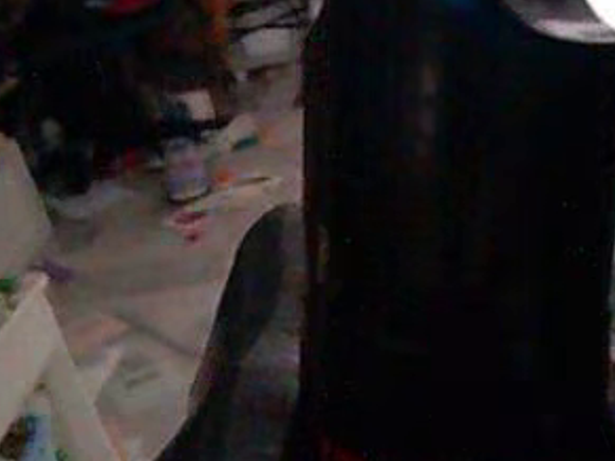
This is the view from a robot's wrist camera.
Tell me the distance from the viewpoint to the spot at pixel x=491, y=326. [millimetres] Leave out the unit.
56

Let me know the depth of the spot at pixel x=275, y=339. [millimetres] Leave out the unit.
74

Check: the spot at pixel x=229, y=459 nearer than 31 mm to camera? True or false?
false

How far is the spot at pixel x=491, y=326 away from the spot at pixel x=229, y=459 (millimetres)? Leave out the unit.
21

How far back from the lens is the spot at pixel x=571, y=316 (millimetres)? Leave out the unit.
58

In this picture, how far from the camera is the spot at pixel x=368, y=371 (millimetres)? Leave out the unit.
59

